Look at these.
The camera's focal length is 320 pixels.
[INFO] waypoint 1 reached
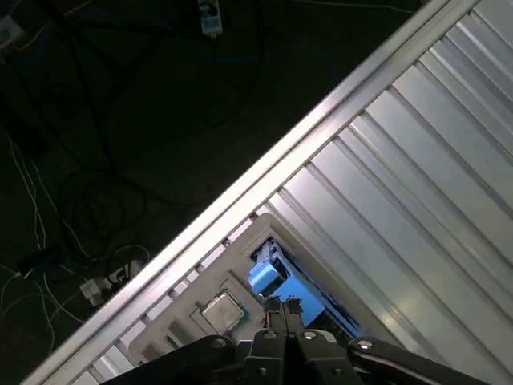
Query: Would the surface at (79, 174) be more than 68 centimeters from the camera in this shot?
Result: Yes
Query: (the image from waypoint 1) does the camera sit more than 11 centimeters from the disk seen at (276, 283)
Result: Yes
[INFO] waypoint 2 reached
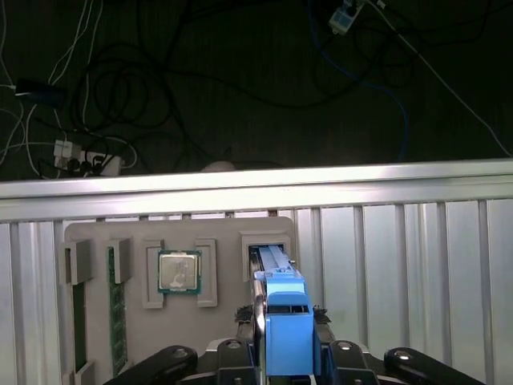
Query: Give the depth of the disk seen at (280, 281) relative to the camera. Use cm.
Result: 15.5 centimeters
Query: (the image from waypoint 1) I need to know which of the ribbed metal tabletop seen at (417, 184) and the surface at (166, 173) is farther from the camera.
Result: The surface at (166, 173)
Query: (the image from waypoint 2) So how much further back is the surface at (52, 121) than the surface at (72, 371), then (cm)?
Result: 84.2 centimeters
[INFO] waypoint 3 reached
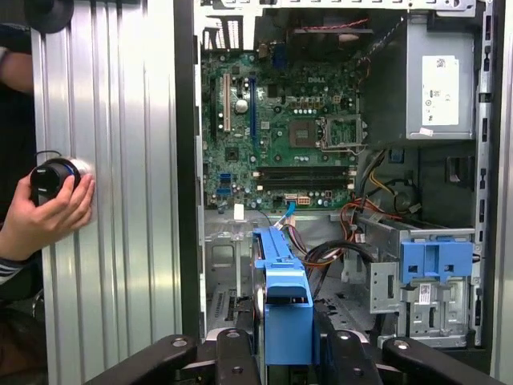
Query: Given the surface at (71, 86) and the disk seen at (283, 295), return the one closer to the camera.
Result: The disk seen at (283, 295)
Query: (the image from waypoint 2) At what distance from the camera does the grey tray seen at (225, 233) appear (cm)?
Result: 28.5 centimeters
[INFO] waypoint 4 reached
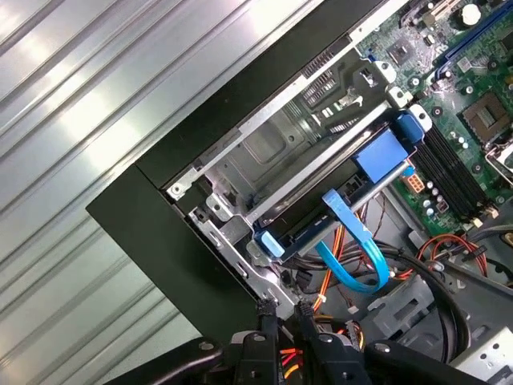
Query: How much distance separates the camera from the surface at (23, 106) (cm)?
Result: 31.6 centimeters
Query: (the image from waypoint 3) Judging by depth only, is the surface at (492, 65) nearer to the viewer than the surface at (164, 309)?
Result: Yes
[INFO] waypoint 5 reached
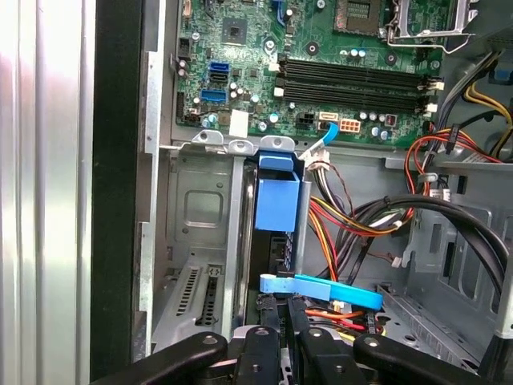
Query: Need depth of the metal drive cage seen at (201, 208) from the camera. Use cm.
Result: 31.6 centimeters
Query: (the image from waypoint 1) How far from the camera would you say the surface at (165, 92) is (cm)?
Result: 114.8 centimeters
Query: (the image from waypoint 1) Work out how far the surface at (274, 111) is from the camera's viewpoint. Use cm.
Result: 114.9 centimeters
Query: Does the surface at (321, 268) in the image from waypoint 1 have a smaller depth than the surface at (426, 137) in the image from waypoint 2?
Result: Yes
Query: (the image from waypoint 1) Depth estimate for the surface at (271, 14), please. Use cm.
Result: 115.3 centimeters
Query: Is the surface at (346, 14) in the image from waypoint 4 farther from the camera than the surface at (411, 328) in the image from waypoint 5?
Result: No
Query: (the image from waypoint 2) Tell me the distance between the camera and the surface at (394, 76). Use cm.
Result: 110.9 centimeters
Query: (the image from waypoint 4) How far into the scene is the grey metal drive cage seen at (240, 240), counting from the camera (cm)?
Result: 19.2 centimeters
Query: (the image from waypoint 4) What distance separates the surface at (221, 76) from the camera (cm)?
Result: 32.6 centimeters
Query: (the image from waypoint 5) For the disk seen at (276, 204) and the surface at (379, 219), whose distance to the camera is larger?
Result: The surface at (379, 219)
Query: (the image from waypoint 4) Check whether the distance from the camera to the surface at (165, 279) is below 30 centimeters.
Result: Yes
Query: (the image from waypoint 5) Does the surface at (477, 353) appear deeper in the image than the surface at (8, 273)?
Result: No
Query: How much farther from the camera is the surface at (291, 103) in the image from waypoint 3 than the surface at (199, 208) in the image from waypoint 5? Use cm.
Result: 16.9 centimeters
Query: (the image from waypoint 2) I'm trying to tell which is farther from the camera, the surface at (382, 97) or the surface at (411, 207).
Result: The surface at (382, 97)
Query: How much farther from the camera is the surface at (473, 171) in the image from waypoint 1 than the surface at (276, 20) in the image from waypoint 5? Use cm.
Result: 4.4 centimeters
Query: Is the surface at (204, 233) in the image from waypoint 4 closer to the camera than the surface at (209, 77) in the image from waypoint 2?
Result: Yes
